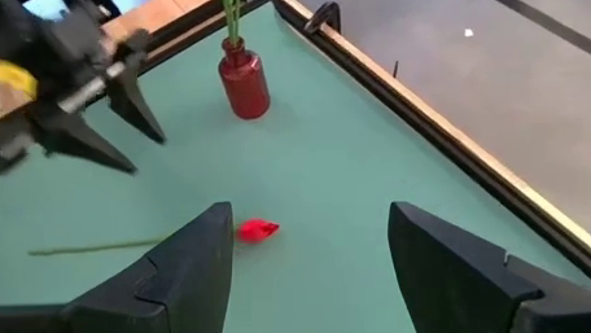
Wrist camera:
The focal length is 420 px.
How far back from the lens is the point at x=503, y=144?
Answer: 155.0 centimeters
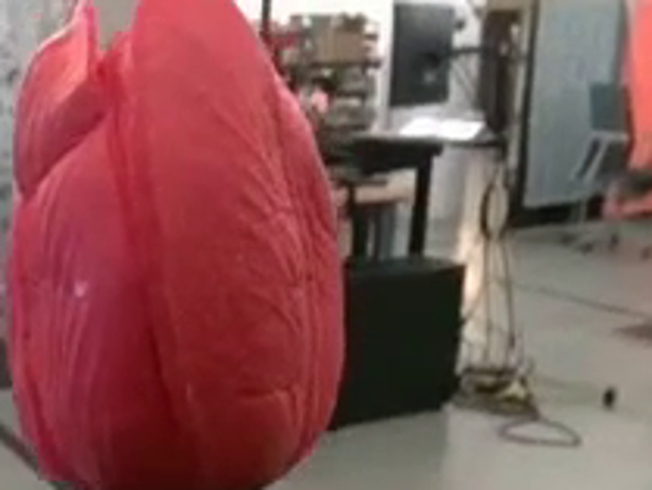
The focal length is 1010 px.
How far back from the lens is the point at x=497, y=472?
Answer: 354.5 centimeters
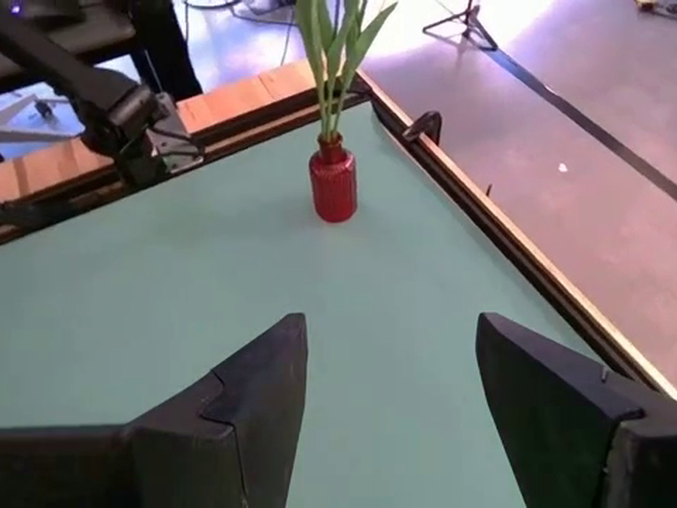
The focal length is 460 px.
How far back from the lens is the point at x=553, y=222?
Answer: 169.3 centimeters
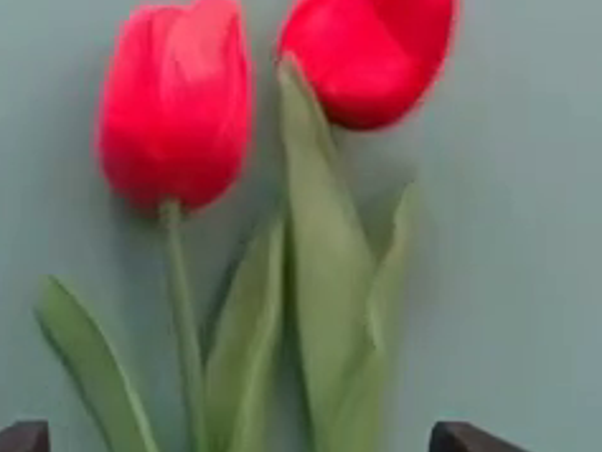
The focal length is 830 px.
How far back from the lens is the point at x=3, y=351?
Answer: 16.1 centimeters
